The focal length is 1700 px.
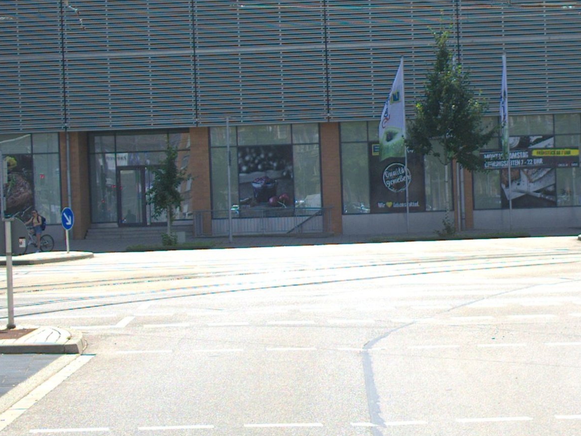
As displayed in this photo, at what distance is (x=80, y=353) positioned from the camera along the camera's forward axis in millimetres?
16088

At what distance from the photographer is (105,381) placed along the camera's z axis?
13972 millimetres

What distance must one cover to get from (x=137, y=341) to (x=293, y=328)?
6.64 feet

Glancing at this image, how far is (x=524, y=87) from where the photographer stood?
225 feet

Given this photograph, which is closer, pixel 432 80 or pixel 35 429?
pixel 35 429

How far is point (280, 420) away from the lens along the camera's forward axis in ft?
37.7

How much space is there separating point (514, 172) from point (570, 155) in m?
2.38

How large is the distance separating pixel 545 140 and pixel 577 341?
52.7 m

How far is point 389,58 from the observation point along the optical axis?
6878cm

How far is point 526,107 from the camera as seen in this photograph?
6850 cm

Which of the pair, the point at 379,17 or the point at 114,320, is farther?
the point at 379,17

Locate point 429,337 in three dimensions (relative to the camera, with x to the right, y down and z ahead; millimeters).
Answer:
(1448, 1235, 17682)

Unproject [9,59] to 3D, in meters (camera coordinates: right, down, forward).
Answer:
(-11.49, -6.43, 69.79)

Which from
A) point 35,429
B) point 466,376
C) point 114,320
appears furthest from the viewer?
point 114,320

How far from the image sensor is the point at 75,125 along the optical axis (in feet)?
229

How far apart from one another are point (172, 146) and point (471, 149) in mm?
16013

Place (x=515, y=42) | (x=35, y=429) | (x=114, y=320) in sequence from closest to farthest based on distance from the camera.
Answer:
(x=35, y=429) < (x=114, y=320) < (x=515, y=42)

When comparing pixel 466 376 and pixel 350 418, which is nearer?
pixel 350 418

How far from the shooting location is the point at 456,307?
2121 centimetres

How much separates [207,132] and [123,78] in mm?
4054

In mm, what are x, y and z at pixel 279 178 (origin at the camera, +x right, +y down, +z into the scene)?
(-433, -1601, 69810)

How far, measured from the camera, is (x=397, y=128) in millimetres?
67305

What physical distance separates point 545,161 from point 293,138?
1036cm
